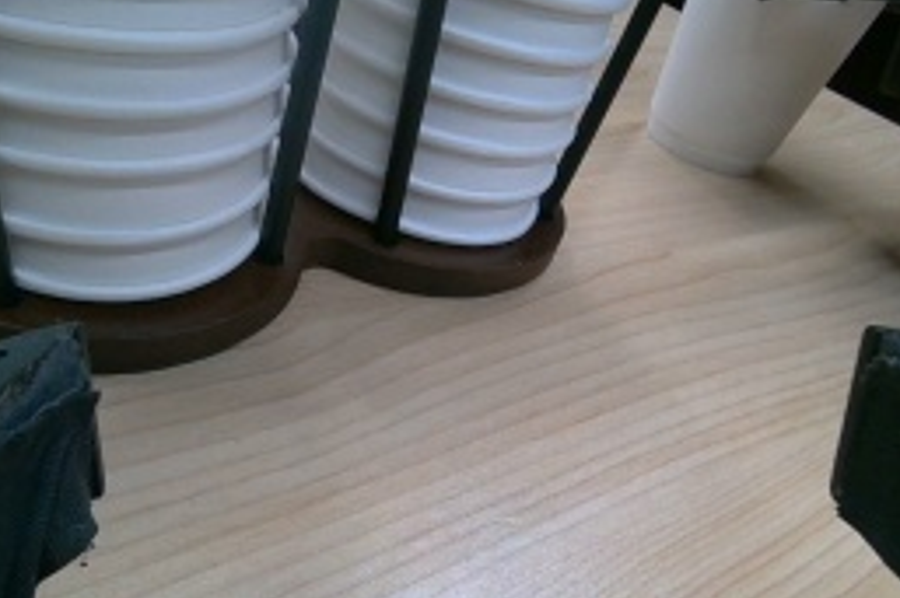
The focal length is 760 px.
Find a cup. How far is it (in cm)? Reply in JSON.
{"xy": [740, 68], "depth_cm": 32.7}
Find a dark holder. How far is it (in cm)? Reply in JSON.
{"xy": [176, 312], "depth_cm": 17.6}
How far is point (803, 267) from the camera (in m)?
0.299
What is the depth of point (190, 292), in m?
0.181
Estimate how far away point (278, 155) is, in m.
0.181
